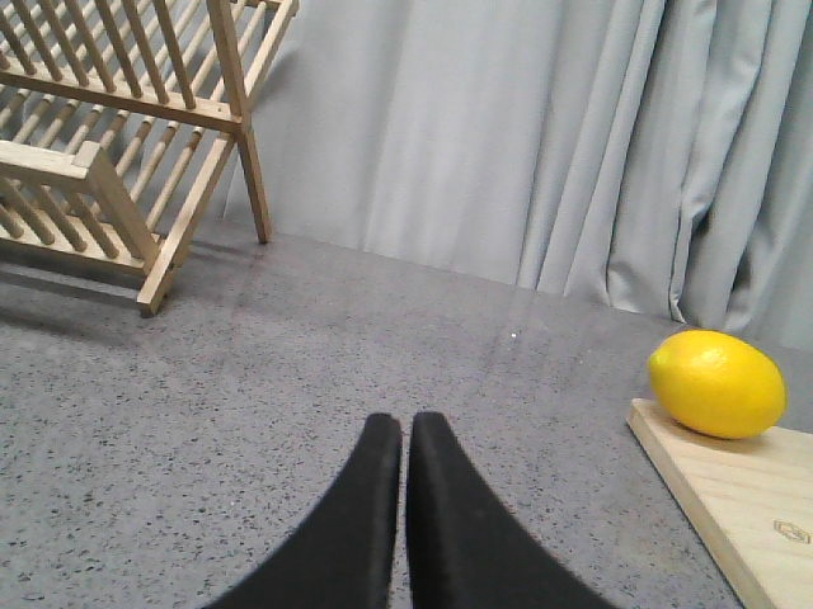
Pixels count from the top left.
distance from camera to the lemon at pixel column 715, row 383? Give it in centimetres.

37.5

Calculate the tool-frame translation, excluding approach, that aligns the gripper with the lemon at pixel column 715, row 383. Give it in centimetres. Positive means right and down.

[18.7, 11.8]

